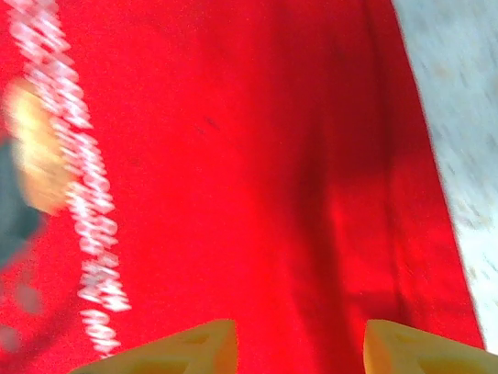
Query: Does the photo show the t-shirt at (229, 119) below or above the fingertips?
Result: above
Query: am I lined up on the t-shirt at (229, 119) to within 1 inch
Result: no
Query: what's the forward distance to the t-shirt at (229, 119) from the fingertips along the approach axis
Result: about 7.9 centimeters
